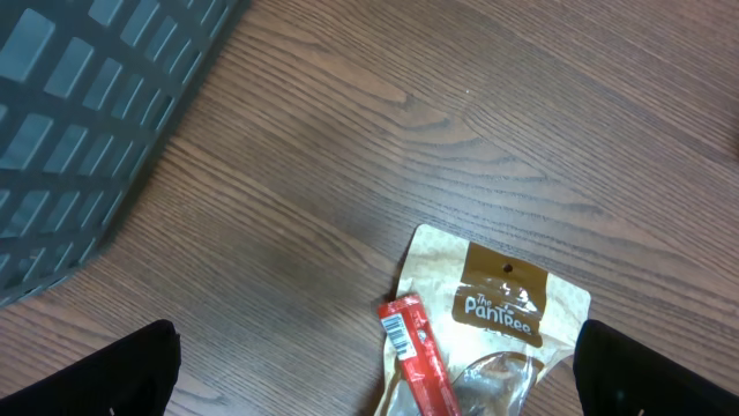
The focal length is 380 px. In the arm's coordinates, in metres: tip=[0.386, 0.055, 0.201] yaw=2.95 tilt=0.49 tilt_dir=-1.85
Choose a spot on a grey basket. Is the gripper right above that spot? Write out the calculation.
Grey basket: at (80, 116)
Where the gripper would land: (357, 259)
Error right in the picture ≈ -0.133 m
Error up in the picture ≈ 0.079 m
Picture right, in the arm's axes = (cos(yaw), sin(yaw)) = (cos(2.95), sin(2.95)) = (-0.982, 0.190)
Picture up, in the arm's axes = (-sin(yaw), cos(yaw)) = (-0.190, -0.982)
Move = error right × picture right + error up × picture up = -0.133 × (-0.982, 0.190) + 0.079 × (-0.190, -0.982) = (0.116, -0.103) m
New position = tip + move = (0.386, 0.055) + (0.116, -0.103) = (0.502, -0.048) m
Distance to move = √(0.116² + (-0.103)²) = 0.155 m
Lined up (within 0.02 m)? 0.155 ≥ 0.02, so no
